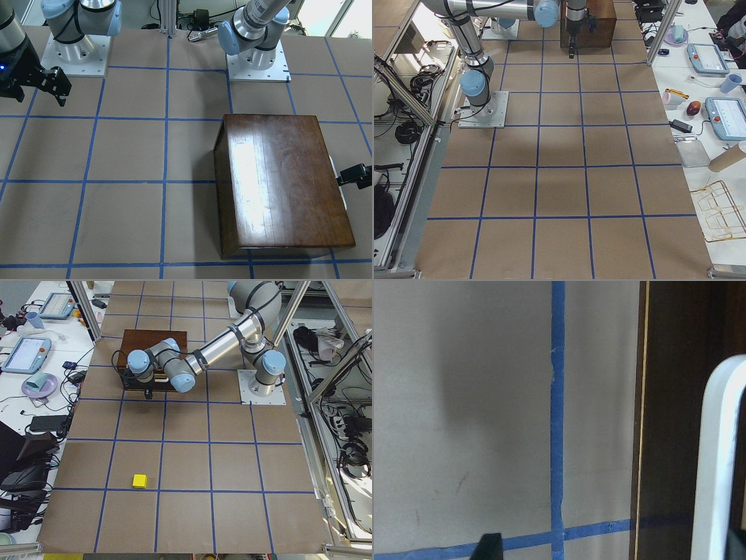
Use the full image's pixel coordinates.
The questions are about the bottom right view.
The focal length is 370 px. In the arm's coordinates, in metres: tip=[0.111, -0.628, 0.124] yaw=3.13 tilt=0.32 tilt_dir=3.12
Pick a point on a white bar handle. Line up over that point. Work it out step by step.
White bar handle: pixel (716, 477)
Spot straight below the gripper: (549, 466)
Gap right in the image ~ 0.029 m
Gap up in the image ~ 0.033 m (measured parallel to the ground, though from here the point appears below the landing spot)
Image right, in the arm's axes = (cos(yaw), sin(yaw)) = (cos(3.13), sin(3.13)) = (-1.000, 0.012)
Image up, in the arm's axes = (-sin(yaw), cos(yaw)) = (-0.012, -1.000)
Move = gap right * image right + gap up * image up = 0.029 * (-1.000, 0.012) + 0.033 * (-0.012, -1.000) = (-0.029, -0.033) m
New position = tip + move = (0.111, -0.628) + (-0.029, -0.033) = (0.082, -0.661) m
Distance to move = sqrt((-0.029)**2 + (-0.033)**2) = 0.044 m
Already lined up (within 0.02 m)? 0.044 >= 0.02, so no
